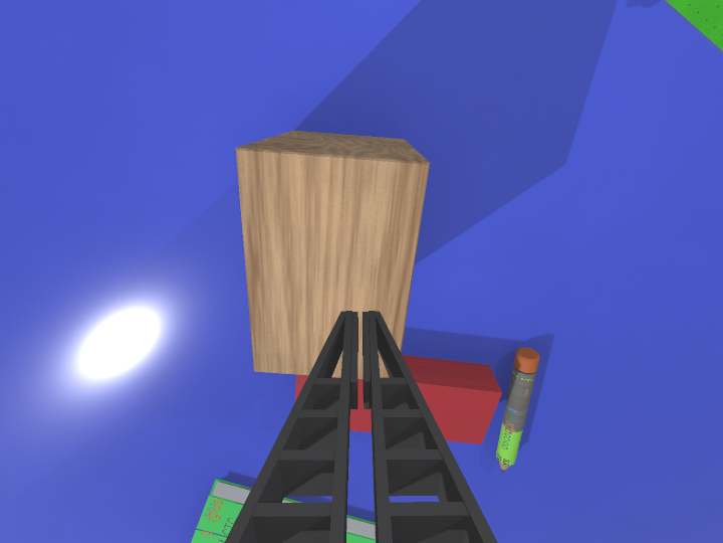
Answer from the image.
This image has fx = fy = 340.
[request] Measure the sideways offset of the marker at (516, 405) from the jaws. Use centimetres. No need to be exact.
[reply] Right: 9 centimetres.
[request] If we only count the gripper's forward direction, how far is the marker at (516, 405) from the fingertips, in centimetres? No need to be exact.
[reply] 8 centimetres.
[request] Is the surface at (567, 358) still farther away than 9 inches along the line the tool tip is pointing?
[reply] No.
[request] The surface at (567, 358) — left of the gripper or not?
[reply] No.
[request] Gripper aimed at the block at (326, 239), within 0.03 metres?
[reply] Yes.
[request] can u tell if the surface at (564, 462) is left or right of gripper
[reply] Right.
